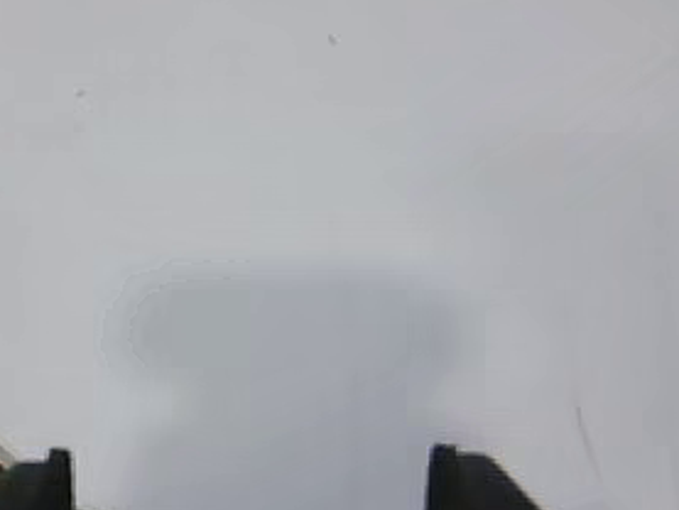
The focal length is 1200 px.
Measured from the camera, the closer of the point at (577,469) and the point at (636,11) is the point at (577,469).
distance from the point at (18,106) to the point at (57,481) is roughly 32 cm
Of the point at (20,192) and the point at (57,481), the one in front from the camera's view is the point at (57,481).
In the real scene, the point at (523,52) and the point at (577,469) are separated by 17 cm, point to point.
The direct distance between the point at (577,114) and the point at (20,192) works out to 19 cm.
